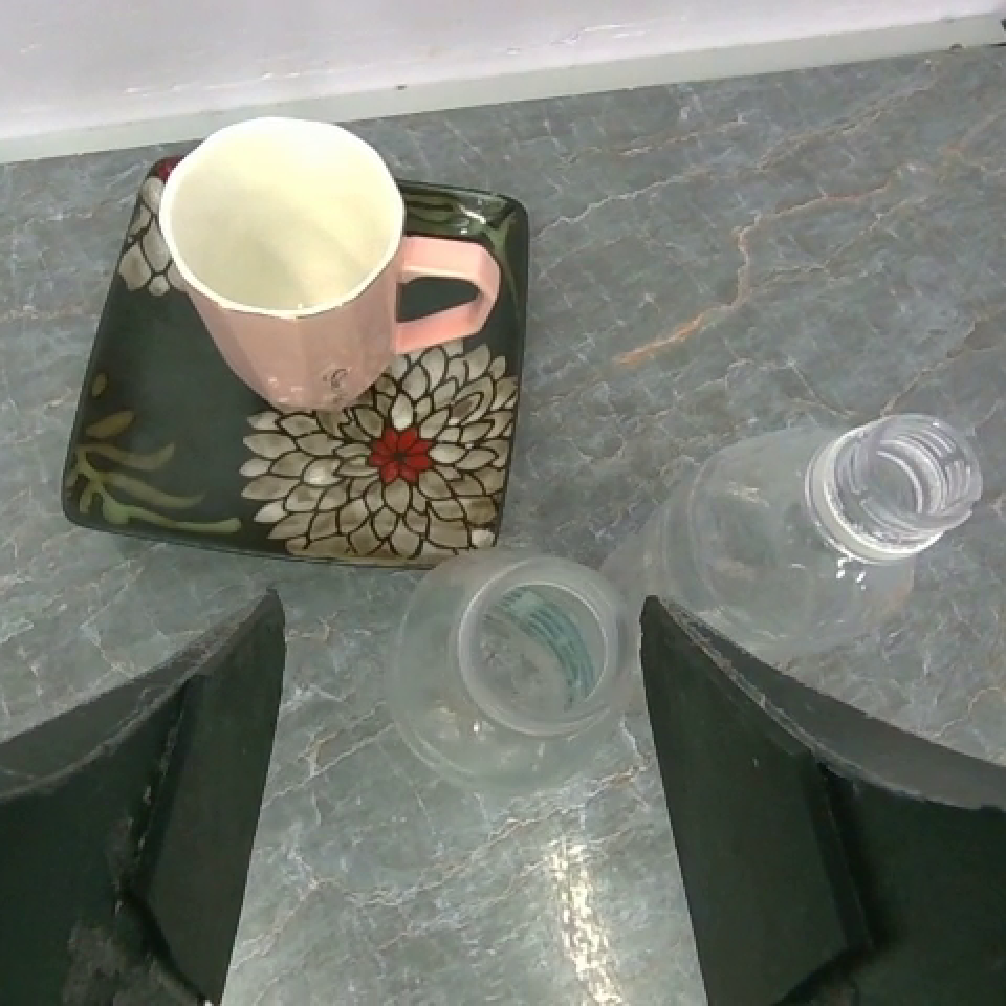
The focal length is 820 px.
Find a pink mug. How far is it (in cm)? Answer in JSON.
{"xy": [294, 256], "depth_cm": 31.6}
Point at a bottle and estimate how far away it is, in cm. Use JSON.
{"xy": [793, 543], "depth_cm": 19.9}
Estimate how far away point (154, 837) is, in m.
0.087
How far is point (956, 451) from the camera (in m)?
0.173
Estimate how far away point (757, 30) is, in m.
0.481
